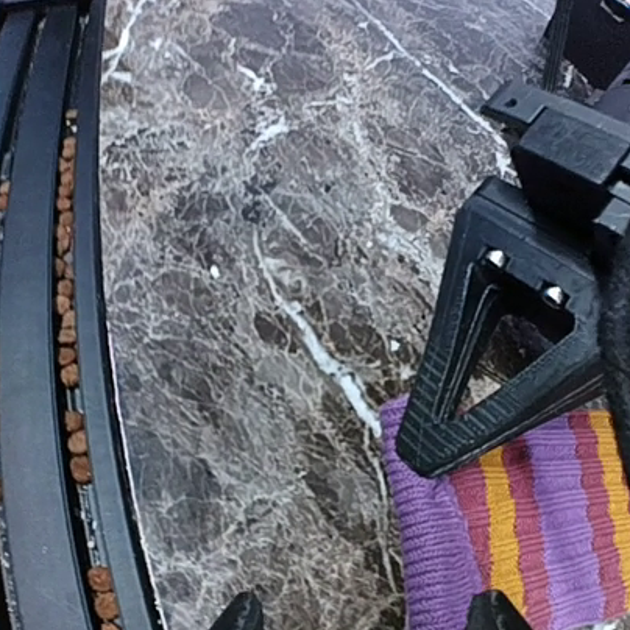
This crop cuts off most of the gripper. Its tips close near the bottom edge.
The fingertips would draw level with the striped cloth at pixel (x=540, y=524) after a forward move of 6 cm.
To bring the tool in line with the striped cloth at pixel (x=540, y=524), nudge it right.
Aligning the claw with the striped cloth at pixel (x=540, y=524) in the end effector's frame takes 6 cm right and 3 cm down.
